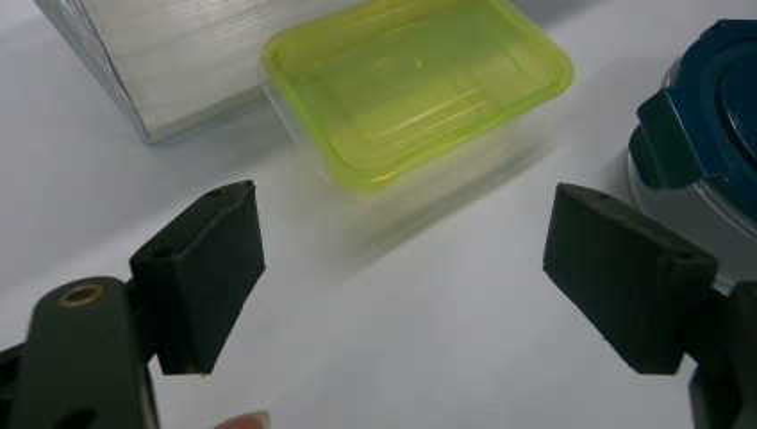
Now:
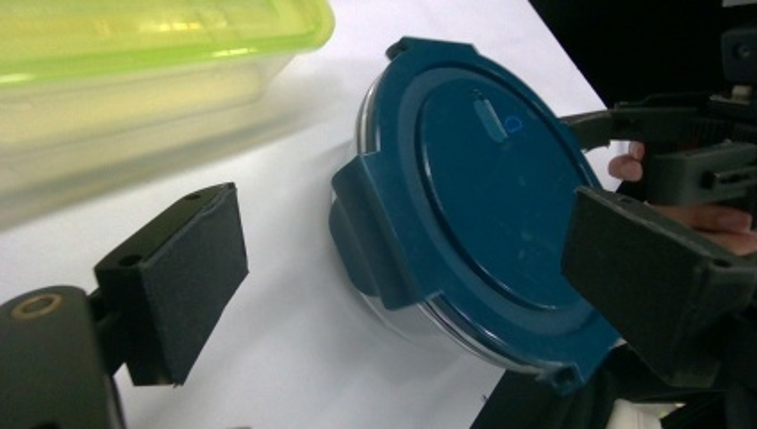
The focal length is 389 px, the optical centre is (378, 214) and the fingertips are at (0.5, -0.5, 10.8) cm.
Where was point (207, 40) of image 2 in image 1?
[478, 116]
